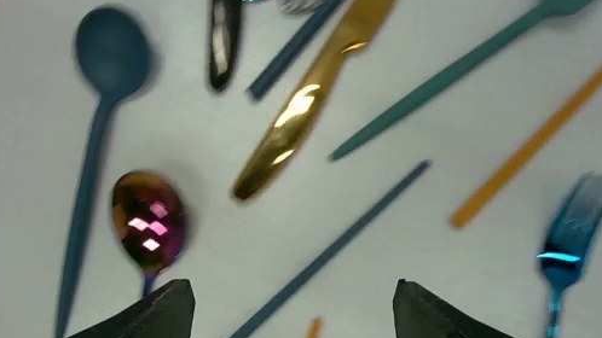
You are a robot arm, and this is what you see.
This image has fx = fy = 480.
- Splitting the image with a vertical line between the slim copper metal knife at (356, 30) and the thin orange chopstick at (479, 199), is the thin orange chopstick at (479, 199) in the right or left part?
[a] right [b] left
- a
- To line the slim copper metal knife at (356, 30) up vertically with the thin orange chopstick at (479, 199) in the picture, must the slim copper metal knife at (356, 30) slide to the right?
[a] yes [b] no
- a
